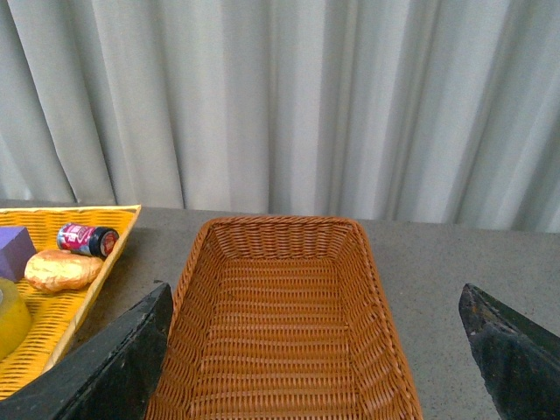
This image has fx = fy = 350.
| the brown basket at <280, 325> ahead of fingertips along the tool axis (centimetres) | 22.9 |
